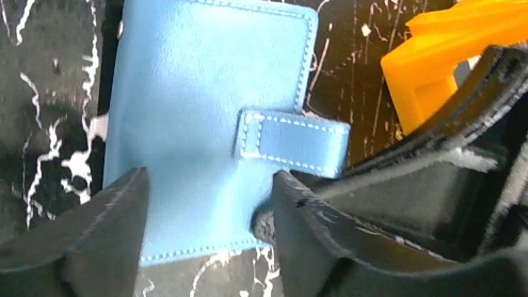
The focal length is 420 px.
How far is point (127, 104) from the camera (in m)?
0.149
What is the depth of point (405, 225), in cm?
15.9
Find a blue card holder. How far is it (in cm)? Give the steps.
Position in the image: (212, 68)
Edge pixels: (110, 121), (346, 147)
Apparent size = sqrt((346 - 110)^2 + (147 - 121)^2) = 237 px
Actual size: about 9.2 cm
Distance from the camera = focal length * actual size / apparent size = 420 * 9.2 / 237 = 16.3 cm
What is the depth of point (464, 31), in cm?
19.2
